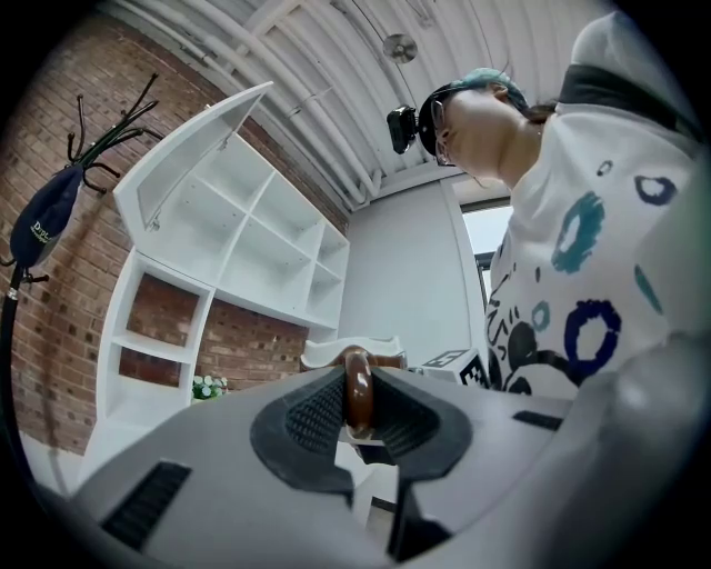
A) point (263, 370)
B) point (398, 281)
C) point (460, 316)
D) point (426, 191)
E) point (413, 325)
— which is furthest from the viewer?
point (426, 191)

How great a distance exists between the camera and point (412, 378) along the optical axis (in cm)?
8.7

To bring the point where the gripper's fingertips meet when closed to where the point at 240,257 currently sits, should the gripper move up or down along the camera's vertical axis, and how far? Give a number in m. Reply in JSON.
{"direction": "up", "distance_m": 0.191}

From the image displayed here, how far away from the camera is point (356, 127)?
1240mm

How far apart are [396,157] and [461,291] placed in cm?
150.2

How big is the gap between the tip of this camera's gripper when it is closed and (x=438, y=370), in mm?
109

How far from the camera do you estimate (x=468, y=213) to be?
1511 millimetres

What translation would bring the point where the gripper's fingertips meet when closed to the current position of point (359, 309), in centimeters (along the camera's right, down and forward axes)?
(1.8, 16.4, 128.2)

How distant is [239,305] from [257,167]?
703 millimetres

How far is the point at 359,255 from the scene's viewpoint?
1.63m

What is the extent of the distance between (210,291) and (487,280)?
1740 mm

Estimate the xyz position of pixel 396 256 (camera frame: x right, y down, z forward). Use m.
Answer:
(0.340, -0.235, 1.403)

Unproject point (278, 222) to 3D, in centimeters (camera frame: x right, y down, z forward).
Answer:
(-50.2, -39.2, 99.0)

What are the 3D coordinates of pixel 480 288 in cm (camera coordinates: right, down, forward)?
(80.4, 3.1, 94.5)

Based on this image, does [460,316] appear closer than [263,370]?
No

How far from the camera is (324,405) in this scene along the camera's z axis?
0.07 m

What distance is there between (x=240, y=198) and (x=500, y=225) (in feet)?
6.92

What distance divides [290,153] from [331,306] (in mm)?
1351

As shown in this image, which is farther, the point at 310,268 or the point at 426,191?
the point at 426,191

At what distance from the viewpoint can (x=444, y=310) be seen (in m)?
1.03

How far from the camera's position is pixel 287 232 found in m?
1.04

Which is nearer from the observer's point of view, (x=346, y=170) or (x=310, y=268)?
(x=310, y=268)

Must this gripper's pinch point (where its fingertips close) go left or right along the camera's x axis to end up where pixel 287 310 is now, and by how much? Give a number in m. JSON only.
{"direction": "left", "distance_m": 0.319}

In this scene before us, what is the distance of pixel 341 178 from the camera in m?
1.36

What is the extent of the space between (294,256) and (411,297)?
84.3 centimetres

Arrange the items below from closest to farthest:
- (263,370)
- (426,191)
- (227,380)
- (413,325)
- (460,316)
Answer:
(227,380), (263,370), (460,316), (413,325), (426,191)

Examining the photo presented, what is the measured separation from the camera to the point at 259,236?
72.7 centimetres
